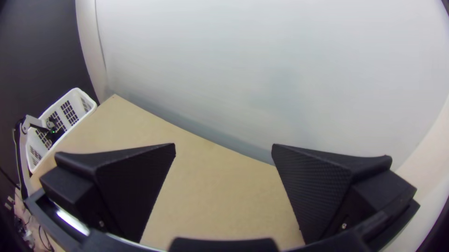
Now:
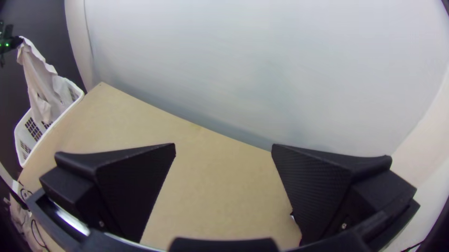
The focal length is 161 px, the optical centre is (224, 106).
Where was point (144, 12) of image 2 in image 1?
[156, 28]
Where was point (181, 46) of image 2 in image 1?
[193, 63]
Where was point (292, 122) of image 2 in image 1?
[301, 137]
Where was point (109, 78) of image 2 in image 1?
[121, 89]
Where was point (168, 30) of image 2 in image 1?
[180, 46]
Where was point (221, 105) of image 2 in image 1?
[232, 121]
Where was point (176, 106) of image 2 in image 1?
[188, 120]
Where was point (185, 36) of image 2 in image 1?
[198, 53]
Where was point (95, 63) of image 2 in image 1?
[107, 73]
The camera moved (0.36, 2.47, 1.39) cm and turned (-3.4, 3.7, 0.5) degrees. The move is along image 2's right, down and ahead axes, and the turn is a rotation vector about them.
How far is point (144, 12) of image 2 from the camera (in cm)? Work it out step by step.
In image 1: (156, 28)
Lens distortion: too large to triangulate
Depth ≈ 48.8 cm
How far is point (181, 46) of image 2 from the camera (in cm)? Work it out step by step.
In image 1: (193, 63)
Lens distortion: too large to triangulate
Depth ≈ 53.3 cm
